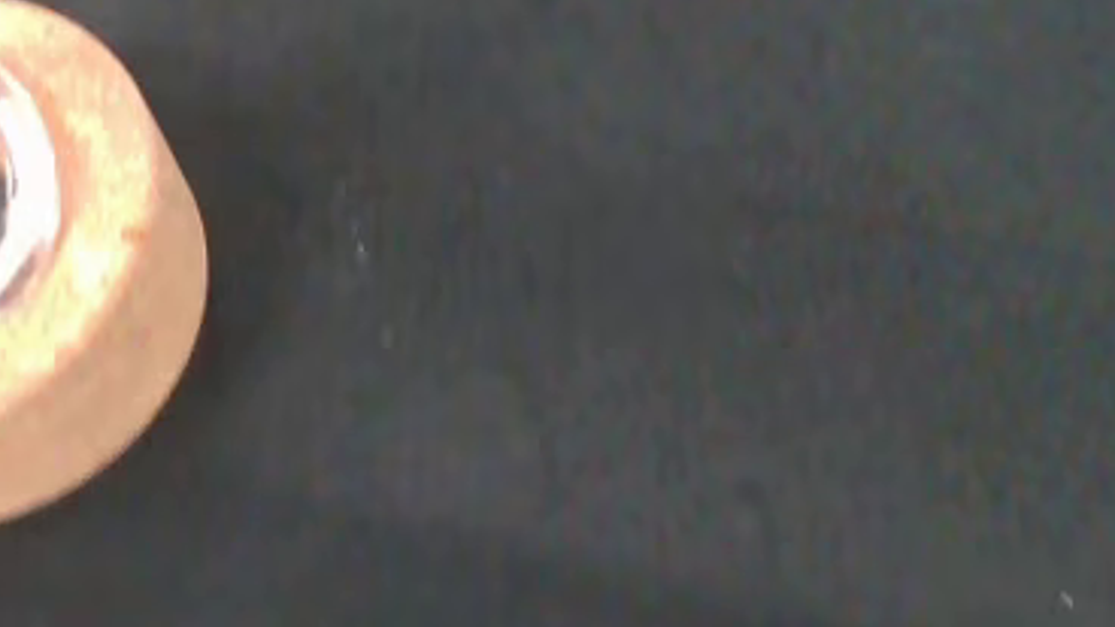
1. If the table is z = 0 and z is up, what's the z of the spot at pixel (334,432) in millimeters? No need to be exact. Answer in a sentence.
It's 0 mm up.
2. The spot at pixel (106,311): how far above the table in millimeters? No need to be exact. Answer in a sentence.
It's 29 mm up.
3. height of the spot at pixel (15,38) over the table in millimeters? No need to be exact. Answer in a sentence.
It's 32 mm up.
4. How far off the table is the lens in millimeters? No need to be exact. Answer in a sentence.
The camera is at 250 mm.
